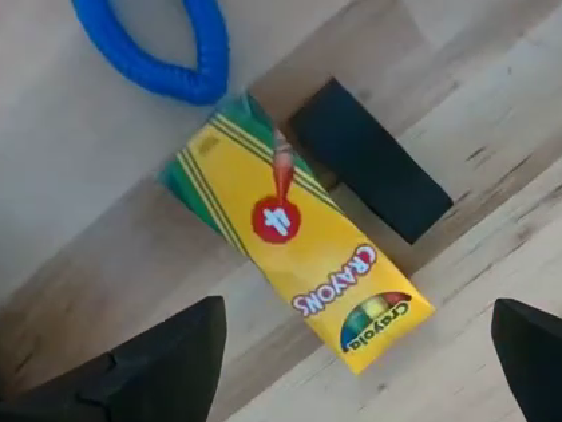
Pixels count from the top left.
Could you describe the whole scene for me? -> A few small objects lie on a light surface with a wood-grain pattern, including a Crayola crayon box, a dark block and part of a curved cord-like item. Two dark gripper fingers reach in from the lower corners of the view.
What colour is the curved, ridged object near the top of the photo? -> The curved, ridged object is bright blue.
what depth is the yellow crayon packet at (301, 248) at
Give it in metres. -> 0.137 m.
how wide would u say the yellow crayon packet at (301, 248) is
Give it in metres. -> 0.032 m.
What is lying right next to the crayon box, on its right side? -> A dark rectangular block is lying right next to the crayon box.
